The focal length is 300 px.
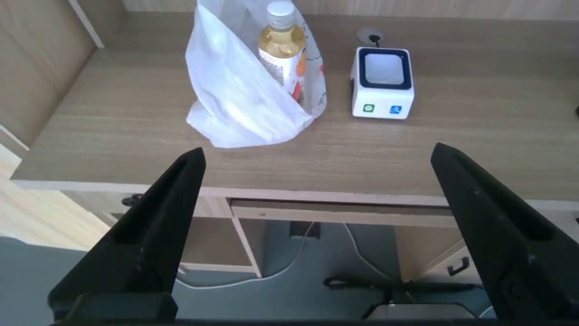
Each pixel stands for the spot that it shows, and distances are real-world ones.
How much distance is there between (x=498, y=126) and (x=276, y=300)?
2.784 ft

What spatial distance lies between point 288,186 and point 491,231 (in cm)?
36.7

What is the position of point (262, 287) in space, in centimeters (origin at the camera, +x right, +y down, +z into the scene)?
(-9.5, 41.7, 106.4)

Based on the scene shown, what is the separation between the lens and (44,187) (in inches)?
18.55

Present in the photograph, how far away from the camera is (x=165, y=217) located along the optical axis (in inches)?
3.62

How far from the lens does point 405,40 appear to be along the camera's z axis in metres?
0.661

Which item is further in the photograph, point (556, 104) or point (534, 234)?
point (556, 104)

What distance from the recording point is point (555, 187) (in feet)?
1.497

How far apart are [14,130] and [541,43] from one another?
1.055 m

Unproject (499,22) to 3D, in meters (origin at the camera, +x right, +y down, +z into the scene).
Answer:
(0.498, -0.351, 0.703)

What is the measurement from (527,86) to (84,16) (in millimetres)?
879

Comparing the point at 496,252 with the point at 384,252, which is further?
the point at 384,252

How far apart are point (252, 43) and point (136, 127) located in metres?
0.287

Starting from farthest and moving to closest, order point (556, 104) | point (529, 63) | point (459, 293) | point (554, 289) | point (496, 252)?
point (459, 293), point (529, 63), point (556, 104), point (496, 252), point (554, 289)

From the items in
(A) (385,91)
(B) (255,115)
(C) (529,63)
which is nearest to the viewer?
(B) (255,115)

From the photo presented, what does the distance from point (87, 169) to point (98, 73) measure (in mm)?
238

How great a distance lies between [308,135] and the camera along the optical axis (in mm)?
509

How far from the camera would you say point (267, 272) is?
3.578ft

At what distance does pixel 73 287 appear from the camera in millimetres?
69

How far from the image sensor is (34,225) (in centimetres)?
92.9

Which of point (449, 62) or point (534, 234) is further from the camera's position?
point (449, 62)

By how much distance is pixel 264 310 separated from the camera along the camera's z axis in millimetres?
1025

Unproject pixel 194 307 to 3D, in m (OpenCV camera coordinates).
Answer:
(-0.327, 0.474, 1.032)
